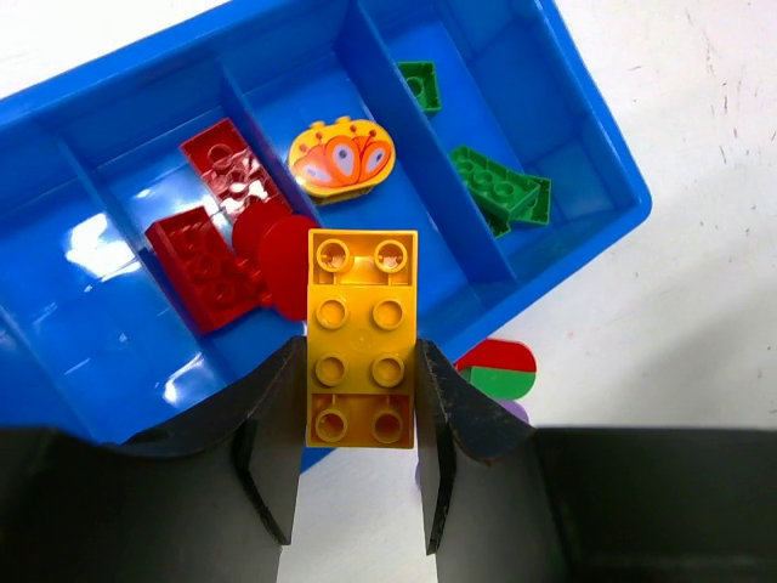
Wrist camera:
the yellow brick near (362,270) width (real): 1.2in
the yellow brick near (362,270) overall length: 2.5in
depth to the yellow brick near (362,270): 5.7in
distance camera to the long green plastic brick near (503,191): 12.0in
